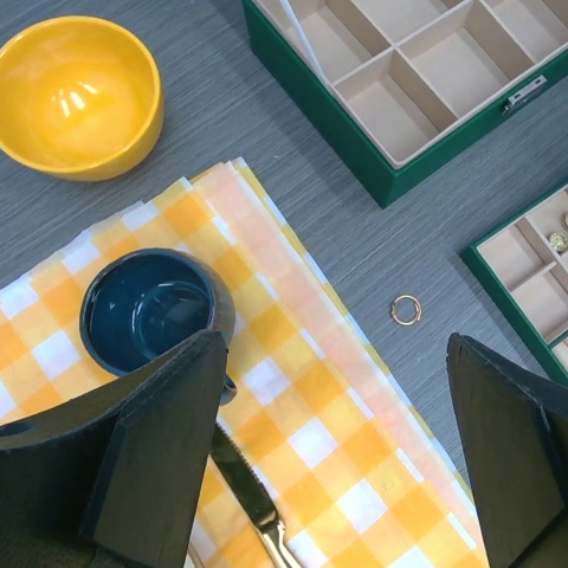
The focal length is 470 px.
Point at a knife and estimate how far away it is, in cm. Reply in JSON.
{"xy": [243, 482], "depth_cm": 30.3}
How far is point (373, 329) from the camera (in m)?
0.332
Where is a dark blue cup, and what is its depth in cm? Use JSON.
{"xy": [153, 296], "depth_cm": 32.2}
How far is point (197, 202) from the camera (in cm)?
33.7
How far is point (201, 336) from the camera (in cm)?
13.5
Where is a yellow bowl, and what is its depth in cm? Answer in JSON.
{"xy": [72, 91], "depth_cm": 32.8}
